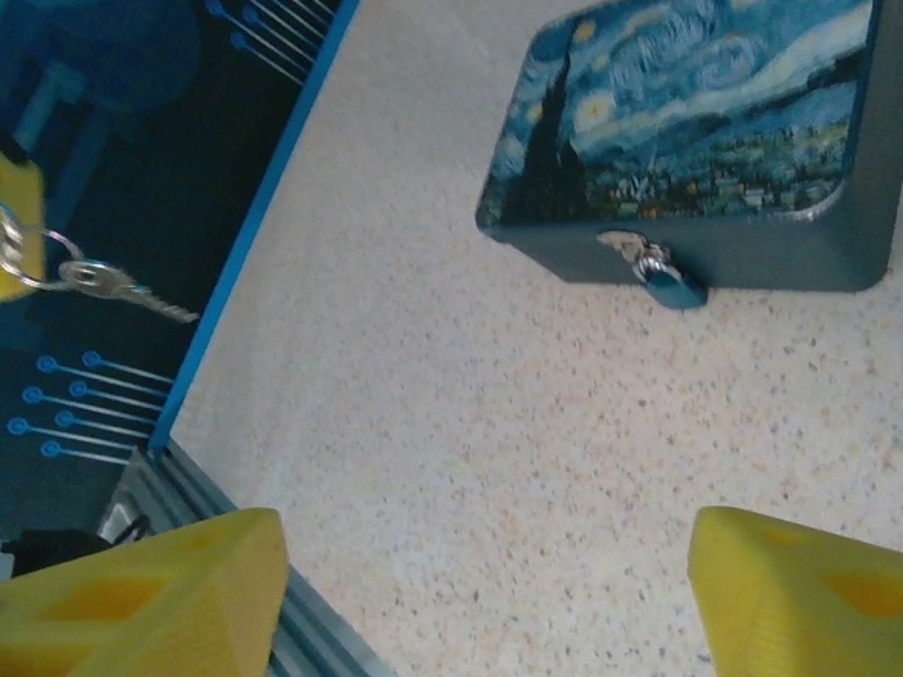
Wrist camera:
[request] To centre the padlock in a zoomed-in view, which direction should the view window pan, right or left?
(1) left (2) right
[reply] 2
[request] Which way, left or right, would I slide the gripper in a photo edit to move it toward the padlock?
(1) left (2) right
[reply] 2
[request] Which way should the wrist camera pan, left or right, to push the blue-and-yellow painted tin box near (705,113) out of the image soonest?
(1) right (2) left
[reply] 2
